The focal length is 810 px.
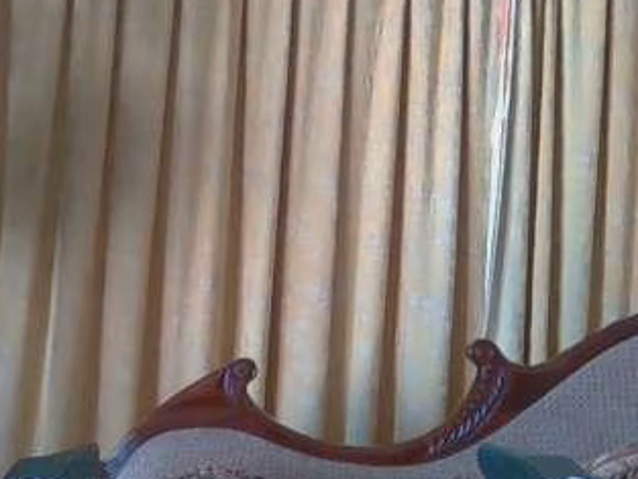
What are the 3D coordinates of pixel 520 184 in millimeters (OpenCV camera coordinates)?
(600, -163, 2481)

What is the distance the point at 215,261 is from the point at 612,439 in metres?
1.187

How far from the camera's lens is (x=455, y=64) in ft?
8.163

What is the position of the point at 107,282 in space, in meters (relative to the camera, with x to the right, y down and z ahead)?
(-0.643, 0.129, 2.387)

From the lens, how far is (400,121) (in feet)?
8.126

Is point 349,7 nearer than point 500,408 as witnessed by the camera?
No

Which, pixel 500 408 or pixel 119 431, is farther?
pixel 119 431

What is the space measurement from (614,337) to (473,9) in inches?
43.66

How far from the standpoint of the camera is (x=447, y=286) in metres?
2.411

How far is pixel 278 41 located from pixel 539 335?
3.890 feet

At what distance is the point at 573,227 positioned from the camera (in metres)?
2.515

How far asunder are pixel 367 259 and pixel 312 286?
0.183m

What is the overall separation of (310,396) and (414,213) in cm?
62.9

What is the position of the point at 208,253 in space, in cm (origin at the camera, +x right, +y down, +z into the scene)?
(-33.3, 4.3, 240.0)

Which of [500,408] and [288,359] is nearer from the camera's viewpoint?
[500,408]

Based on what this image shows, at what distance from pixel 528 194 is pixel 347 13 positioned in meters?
0.776

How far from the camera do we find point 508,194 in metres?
2.471

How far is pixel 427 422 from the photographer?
237.1 cm

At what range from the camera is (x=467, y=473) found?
5.756 ft

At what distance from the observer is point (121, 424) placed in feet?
7.713

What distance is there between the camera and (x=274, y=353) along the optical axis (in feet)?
7.873
